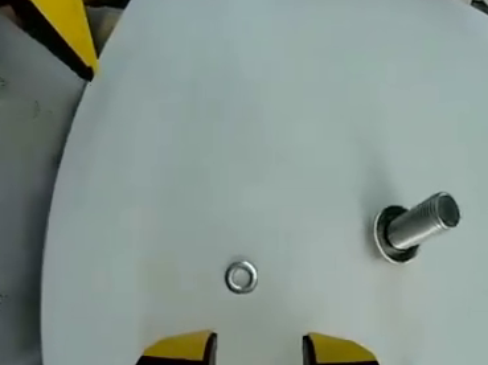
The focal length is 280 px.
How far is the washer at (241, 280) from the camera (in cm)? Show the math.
Actual size ≈ 1.9 cm
Endpoints: (241, 261), (241, 294)
Size in the image = 294 − 261 = 33 px
Distance = focal length × actual size ÷ size in the image = 280 × 1.9 ÷ 33 = 16.1 cm
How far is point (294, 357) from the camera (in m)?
0.145
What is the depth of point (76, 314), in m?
0.153
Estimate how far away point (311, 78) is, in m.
0.204
